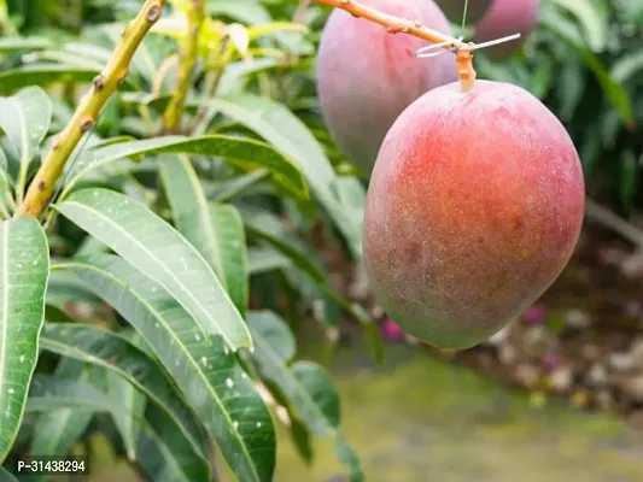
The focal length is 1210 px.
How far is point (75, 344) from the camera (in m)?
0.731
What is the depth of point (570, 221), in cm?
56.5
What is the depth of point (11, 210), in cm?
66.5
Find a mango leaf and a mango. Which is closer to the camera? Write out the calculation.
Mango leaf: at (199, 147), depth ≈ 69.3 cm
Mango: at (469, 212), depth ≈ 55.1 cm
Comparison: 55.1 < 69.3
Closer to the camera: mango
